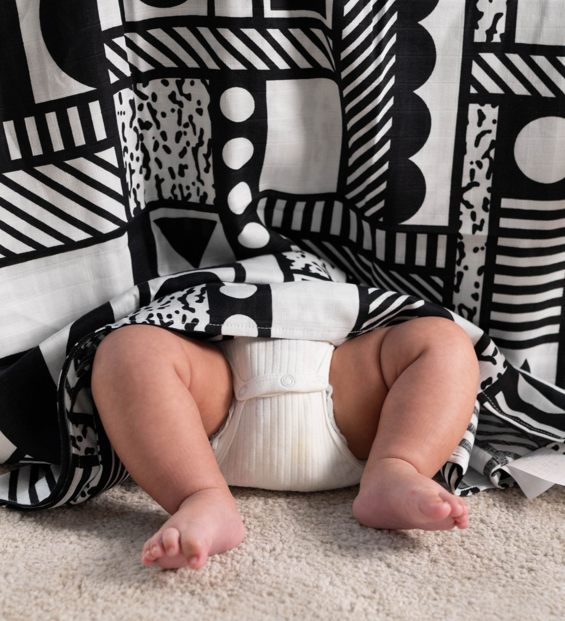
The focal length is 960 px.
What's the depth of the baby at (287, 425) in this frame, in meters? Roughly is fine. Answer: 0.70 m
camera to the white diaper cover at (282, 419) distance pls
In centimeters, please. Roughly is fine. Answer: 70 cm
